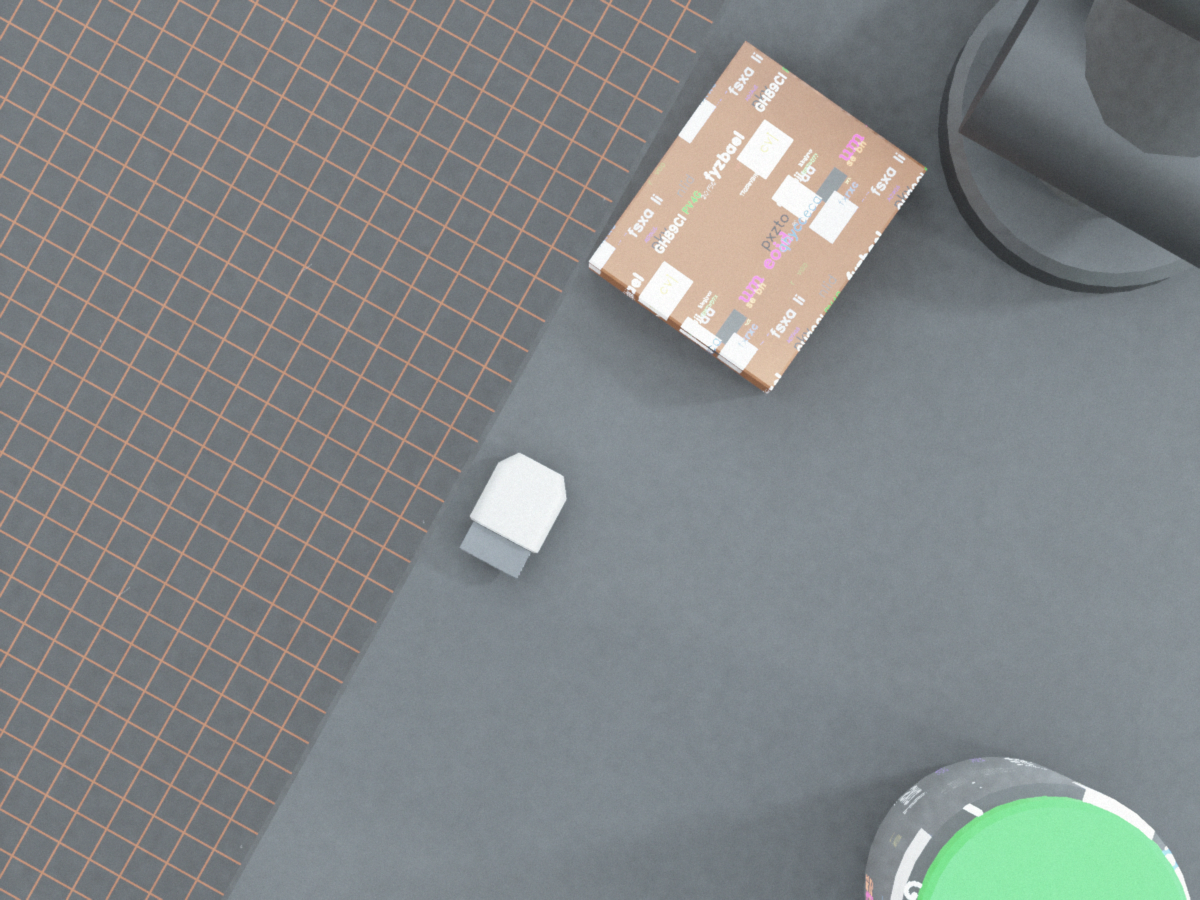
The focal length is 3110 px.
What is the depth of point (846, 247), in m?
1.002
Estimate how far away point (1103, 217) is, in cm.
99.4
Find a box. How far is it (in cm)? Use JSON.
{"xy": [756, 217], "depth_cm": 100.3}
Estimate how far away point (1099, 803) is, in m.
0.900
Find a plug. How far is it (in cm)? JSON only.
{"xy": [514, 513], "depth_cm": 101.3}
